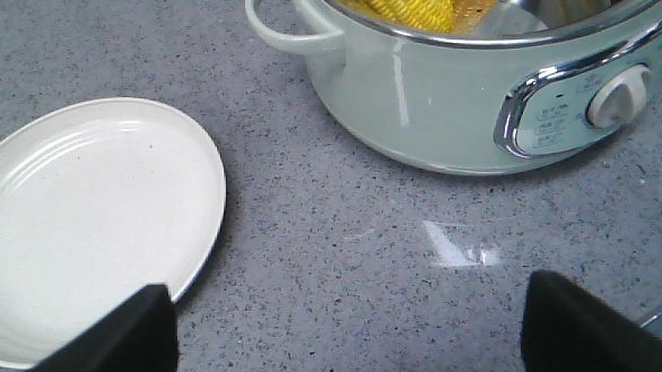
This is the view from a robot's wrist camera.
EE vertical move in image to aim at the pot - up
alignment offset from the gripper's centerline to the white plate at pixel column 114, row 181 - 163 millimeters to the left / 82 millimeters down
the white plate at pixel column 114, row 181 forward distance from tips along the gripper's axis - 277 millimeters
